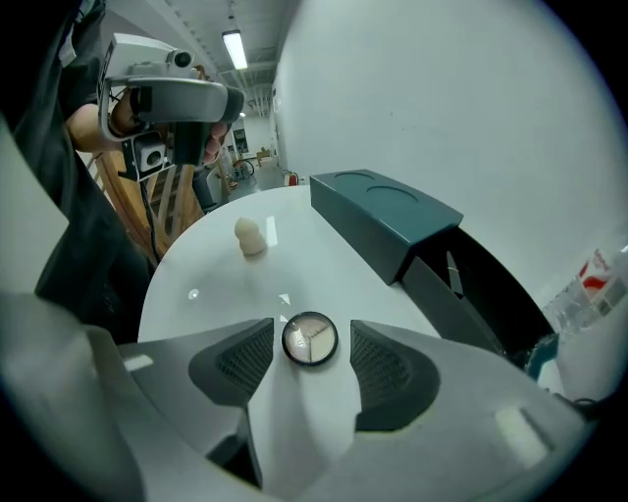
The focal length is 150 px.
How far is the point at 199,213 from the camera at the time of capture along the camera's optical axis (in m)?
1.79

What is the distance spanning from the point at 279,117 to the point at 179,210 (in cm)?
236.8

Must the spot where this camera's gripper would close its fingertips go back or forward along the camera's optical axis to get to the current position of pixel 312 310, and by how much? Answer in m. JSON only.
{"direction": "forward", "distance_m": 0.046}

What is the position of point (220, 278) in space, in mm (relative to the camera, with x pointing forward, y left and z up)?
(191, 129, -42)

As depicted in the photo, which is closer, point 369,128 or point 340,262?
point 340,262

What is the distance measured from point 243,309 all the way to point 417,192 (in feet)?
1.03

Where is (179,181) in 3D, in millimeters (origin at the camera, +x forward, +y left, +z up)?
(1378, 1634, 844)

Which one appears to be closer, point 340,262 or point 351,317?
point 351,317

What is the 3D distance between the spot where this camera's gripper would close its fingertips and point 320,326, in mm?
27

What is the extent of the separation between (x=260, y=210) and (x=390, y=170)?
386 millimetres

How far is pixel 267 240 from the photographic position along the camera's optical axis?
9.79 inches

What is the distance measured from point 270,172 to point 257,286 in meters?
4.32

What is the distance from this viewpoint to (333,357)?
0.377 feet

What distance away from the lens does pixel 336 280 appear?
180 millimetres

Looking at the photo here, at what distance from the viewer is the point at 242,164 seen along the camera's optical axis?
356.6cm

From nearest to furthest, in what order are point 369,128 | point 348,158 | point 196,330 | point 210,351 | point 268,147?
point 210,351, point 196,330, point 369,128, point 348,158, point 268,147

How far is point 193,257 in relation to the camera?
0.746 ft

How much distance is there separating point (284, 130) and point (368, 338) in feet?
9.19

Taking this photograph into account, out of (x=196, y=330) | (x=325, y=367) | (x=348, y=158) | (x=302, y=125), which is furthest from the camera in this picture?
(x=302, y=125)

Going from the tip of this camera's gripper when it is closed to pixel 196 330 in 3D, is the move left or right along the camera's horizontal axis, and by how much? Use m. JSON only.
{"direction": "left", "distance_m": 0.125}

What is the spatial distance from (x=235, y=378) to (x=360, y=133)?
2.209 ft

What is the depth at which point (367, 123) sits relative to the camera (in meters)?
0.39

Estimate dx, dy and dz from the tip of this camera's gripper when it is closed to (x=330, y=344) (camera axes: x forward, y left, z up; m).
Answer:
(0.004, -0.023, -0.026)

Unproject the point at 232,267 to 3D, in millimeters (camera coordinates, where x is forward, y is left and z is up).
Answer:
(207, 118, -26)

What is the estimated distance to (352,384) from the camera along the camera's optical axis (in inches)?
3.78

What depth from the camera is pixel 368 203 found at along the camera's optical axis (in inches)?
7.25

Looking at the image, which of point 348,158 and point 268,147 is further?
point 268,147
